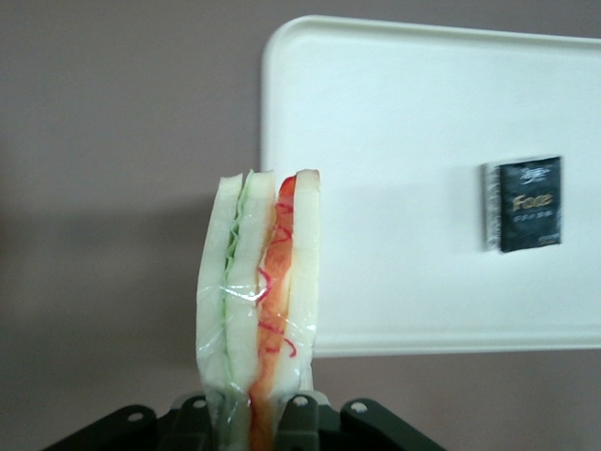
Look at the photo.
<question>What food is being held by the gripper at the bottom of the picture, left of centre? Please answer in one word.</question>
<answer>Sandwich</answer>
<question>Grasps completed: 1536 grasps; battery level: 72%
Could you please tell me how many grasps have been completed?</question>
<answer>1536 grasps have been completed.</answer>
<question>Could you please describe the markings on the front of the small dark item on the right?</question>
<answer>Light and gold-coloured lettering</answer>
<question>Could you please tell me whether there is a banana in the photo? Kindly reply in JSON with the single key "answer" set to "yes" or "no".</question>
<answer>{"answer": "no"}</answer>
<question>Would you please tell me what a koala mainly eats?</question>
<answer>Eucalyptus leaves</answer>
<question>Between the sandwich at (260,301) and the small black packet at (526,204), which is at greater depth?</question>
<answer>The small black packet.</answer>
